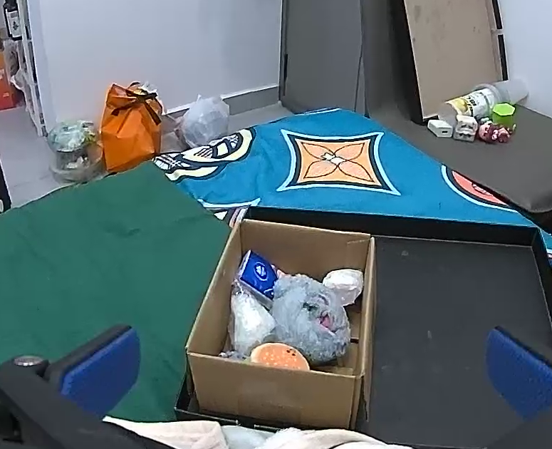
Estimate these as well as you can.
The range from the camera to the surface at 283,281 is 22 inches.
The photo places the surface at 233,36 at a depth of 75 inches.
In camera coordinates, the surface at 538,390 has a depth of 4 inches.
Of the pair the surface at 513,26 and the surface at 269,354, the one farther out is the surface at 513,26.
